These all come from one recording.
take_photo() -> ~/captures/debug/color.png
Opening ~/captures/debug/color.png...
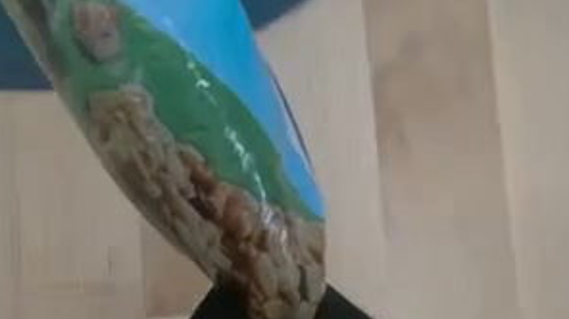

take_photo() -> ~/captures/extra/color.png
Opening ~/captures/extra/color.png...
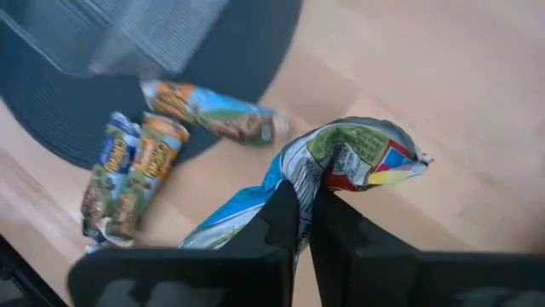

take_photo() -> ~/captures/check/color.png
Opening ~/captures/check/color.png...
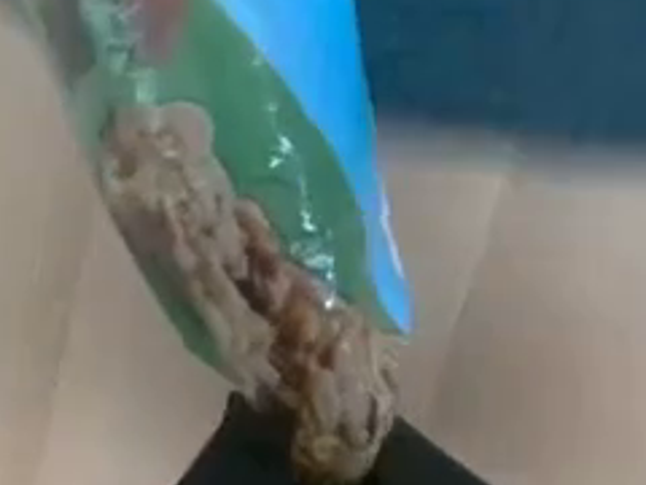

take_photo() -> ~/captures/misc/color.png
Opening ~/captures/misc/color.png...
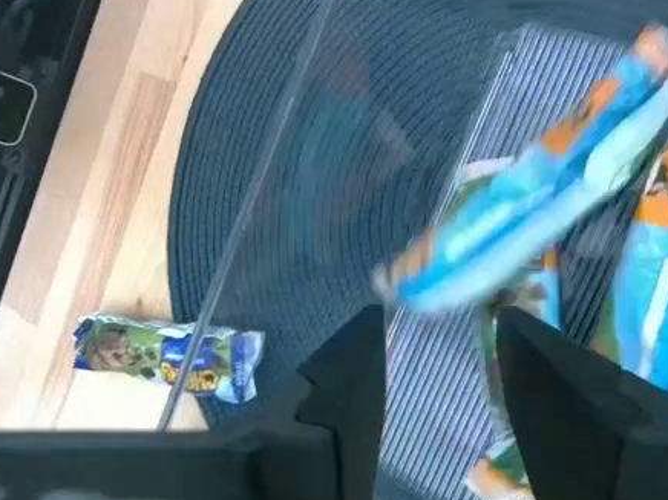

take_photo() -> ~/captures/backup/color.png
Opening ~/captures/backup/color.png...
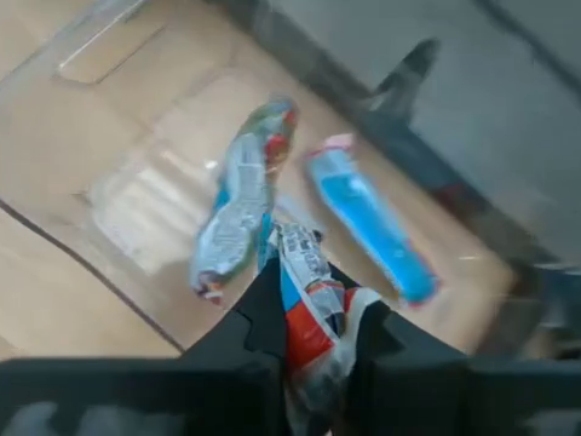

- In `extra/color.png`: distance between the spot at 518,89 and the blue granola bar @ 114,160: 13 inches
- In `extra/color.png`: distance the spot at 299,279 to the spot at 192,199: 5 inches
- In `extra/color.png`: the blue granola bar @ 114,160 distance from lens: 10 inches
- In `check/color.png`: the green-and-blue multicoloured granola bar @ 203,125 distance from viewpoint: 3 inches
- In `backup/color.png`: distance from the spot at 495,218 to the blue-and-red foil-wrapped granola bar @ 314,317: 10 inches
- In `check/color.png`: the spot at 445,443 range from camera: 4 inches
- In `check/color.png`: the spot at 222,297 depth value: 3 inches
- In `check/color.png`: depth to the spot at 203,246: 3 inches
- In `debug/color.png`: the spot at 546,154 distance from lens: 10 inches
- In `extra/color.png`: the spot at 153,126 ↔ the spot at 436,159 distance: 9 inches
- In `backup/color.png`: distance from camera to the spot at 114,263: 9 inches
